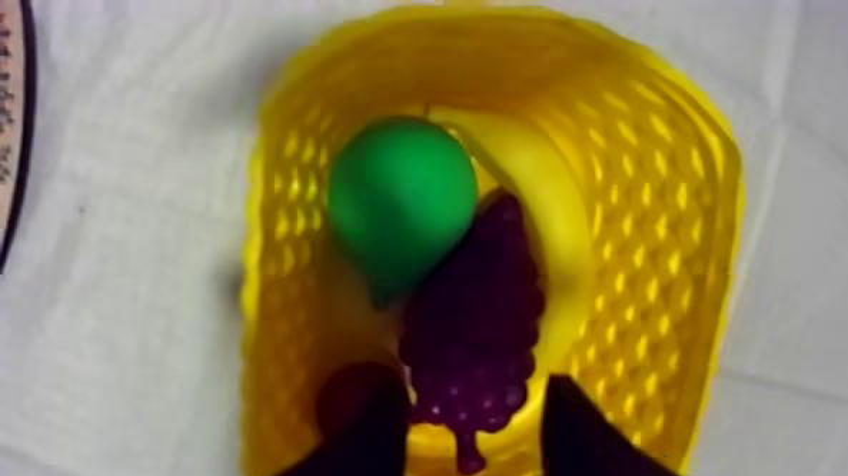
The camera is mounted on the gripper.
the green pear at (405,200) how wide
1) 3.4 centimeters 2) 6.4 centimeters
2

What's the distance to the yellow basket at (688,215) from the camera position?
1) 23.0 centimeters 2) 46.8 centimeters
1

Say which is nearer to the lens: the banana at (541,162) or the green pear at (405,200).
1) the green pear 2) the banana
1

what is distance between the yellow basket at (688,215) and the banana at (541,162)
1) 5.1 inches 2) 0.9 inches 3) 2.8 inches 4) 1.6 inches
3

